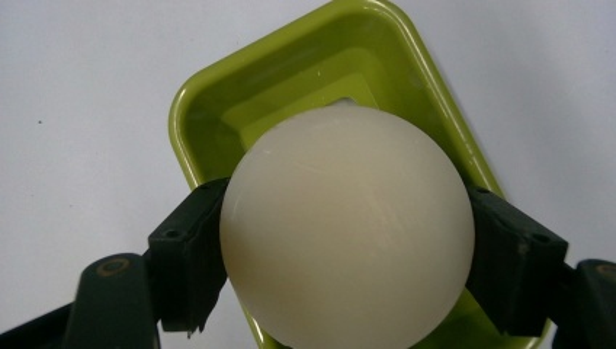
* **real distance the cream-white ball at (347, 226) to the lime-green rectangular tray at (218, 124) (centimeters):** 8
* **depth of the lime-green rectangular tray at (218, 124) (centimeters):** 13
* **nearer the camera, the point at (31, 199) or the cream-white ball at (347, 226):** cream-white ball at (347, 226)
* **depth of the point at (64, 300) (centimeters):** 15
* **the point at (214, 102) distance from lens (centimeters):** 12
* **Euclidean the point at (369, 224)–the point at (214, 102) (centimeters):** 8
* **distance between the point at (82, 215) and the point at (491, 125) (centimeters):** 19
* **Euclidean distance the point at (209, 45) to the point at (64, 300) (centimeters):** 14
